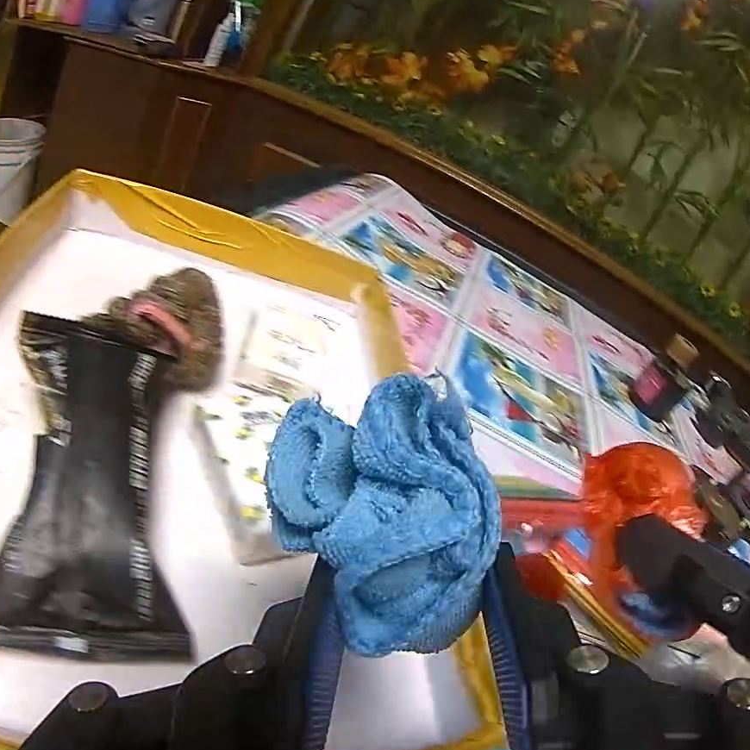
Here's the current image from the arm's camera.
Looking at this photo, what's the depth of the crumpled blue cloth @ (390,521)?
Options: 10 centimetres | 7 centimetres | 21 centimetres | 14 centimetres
10 centimetres
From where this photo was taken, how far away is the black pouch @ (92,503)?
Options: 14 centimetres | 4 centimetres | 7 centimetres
14 centimetres
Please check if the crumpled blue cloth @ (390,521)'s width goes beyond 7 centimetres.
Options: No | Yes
No
